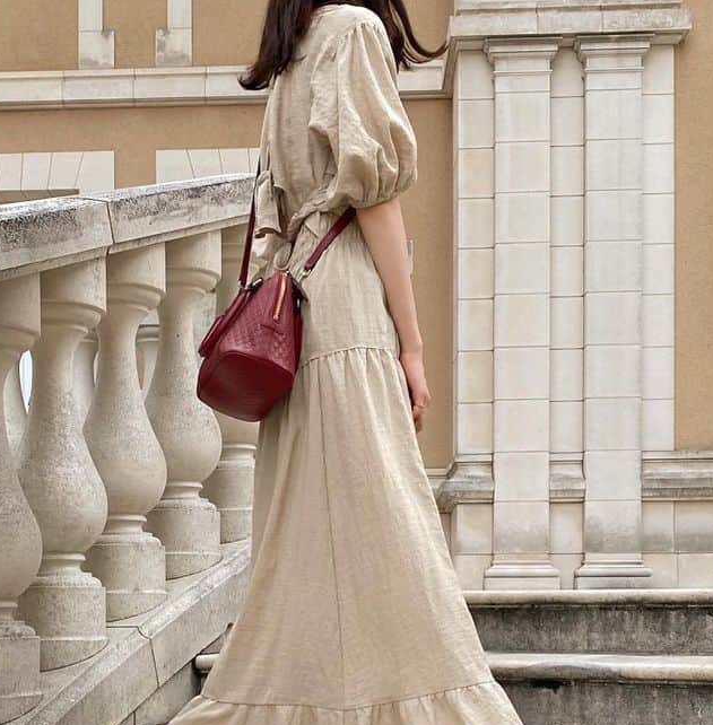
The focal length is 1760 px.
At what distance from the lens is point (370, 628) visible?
2806mm

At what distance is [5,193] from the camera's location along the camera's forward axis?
10.5 meters

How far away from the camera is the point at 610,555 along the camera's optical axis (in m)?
9.41

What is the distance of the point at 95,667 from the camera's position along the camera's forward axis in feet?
10.5

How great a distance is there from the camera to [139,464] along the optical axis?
3.43 metres

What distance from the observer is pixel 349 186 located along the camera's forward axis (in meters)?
2.87

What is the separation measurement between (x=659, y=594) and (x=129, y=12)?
7470 millimetres

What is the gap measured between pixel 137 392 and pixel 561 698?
1.00 metres

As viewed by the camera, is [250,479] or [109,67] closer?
[250,479]

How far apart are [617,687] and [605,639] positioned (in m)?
0.48

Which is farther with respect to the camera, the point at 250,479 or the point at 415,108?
the point at 415,108

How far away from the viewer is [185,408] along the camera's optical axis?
372 centimetres

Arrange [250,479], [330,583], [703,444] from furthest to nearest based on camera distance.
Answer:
[703,444]
[250,479]
[330,583]

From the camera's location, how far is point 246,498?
13.4 ft

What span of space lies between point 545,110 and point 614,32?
1.80 feet

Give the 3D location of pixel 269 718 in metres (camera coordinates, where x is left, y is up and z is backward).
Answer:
(0.14, -0.58, -2.87)

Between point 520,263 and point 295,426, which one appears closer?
point 295,426

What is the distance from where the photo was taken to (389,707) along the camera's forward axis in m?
2.79

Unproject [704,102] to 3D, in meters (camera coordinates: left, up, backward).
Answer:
(-1.87, 1.41, -9.59)

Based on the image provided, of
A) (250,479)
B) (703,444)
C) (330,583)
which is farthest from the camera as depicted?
(703,444)

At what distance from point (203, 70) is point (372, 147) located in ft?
25.2

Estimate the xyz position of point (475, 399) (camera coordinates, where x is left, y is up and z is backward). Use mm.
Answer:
(-641, -198, -9596)

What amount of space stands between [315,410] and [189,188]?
0.86 metres
